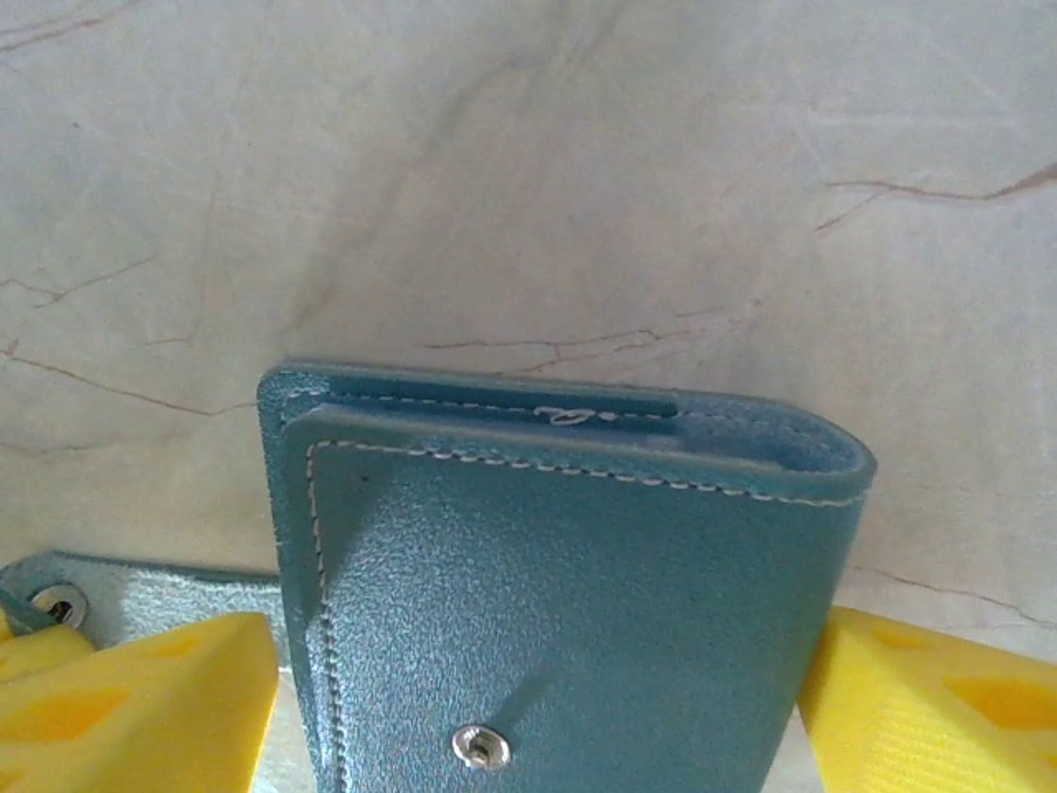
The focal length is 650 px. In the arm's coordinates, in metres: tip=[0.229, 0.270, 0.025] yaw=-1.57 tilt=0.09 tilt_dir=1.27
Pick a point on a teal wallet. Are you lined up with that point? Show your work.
Teal wallet: pixel (559, 587)
Going straight down, the gripper lands at: (531, 643)
Gap right in the picture: about 0.004 m
Gap up in the picture: about 0.015 m
Picture right, in the arm's axes = (cos(yaw), sin(yaw)) = (cos(-1.57), sin(-1.57)) = (0.001, -1.000)
Picture up, in the arm's axes = (-sin(yaw), cos(yaw)) = (1.000, 0.001)
Move = gap right * picture right + gap up * picture up = 0.004 * (0.001, -1.000) + 0.015 * (1.000, 0.001) = (0.015, -0.004) m
New position = tip + move = (0.229, 0.270) + (0.015, -0.004) = (0.244, 0.266) m
Distance to move = sqrt(0.015^2 + (-0.004)^2) = 0.016 m
Lined up (within 0.02 m)? 0.016 < 0.02, so yes
